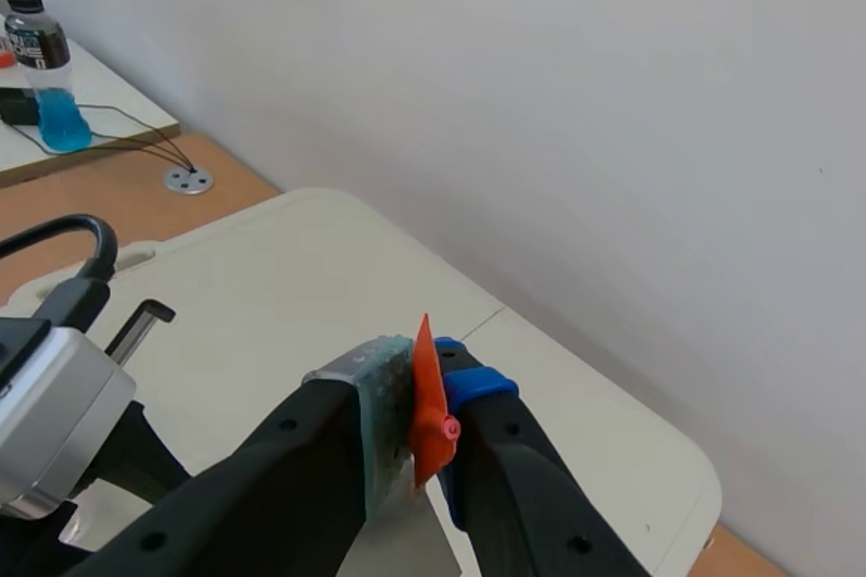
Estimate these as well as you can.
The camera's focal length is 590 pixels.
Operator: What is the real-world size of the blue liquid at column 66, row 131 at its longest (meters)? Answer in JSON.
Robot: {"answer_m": 0.094}
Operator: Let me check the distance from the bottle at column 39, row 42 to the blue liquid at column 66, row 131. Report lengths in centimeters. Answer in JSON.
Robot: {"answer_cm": 14.4}
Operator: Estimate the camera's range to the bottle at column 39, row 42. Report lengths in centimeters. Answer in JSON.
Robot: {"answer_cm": 80.2}
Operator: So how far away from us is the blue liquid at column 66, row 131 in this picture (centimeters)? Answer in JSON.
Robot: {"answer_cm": 91.1}
